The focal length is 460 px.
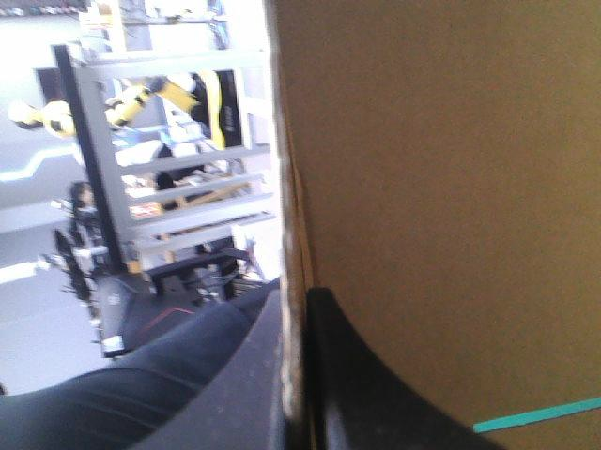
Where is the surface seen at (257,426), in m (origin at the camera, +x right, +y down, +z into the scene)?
(-0.005, 0.030, 0.063)

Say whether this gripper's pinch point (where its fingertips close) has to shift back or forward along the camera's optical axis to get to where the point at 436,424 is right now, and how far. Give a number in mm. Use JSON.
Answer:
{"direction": "back", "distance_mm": 57}

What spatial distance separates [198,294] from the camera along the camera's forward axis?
4.389 ft

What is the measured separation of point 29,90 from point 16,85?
116 mm

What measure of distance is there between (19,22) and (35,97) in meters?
0.686

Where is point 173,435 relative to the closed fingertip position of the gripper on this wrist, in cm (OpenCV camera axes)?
(-1.8, -0.1, -5.9)

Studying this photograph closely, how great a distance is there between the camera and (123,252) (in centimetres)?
162.8

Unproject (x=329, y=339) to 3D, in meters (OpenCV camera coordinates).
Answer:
(0.006, 0.027, 0.090)

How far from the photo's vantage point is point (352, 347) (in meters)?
0.087

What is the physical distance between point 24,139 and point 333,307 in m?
5.117

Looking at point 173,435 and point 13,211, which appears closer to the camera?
point 173,435

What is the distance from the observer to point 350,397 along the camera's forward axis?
71 millimetres

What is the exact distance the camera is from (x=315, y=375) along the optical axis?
9.0cm

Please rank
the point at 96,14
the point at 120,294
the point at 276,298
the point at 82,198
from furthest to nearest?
the point at 96,14, the point at 82,198, the point at 120,294, the point at 276,298

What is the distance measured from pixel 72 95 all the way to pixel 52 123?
1.434 meters

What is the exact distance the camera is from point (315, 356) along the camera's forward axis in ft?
0.299

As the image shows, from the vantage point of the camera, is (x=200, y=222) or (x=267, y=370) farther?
(x=200, y=222)

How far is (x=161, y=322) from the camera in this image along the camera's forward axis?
1.212 m

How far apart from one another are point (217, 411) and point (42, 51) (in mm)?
5207

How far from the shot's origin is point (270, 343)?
89mm

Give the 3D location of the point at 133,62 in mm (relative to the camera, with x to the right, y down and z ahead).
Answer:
(-531, -457, 1525)

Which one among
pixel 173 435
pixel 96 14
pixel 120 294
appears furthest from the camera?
pixel 96 14

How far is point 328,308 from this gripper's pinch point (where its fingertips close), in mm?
20

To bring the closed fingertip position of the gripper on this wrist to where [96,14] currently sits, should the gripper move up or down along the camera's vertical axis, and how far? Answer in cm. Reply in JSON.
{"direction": "up", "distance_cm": 143.4}

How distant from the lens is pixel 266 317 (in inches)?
3.95

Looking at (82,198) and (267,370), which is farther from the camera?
(82,198)

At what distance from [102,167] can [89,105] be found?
0.665 ft
